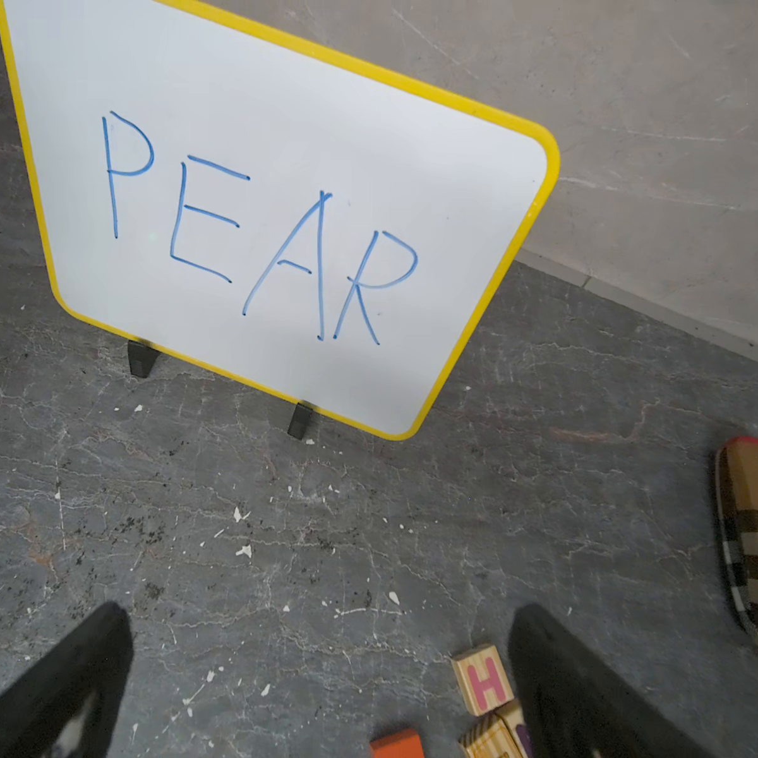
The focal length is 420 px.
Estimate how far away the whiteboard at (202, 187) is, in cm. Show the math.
True span ≈ 29.7 cm
Opposite edges: (19, 121), (493, 292)
Span in pixels = √((493 − 19)² + (292 − 121)²) = 504 px
Depth = focal length × true span ÷ span in pixels = 420 × 29.7 ÷ 504 = 24.8 cm
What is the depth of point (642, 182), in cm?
38.4
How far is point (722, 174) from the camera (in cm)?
35.7
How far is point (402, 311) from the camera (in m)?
0.266
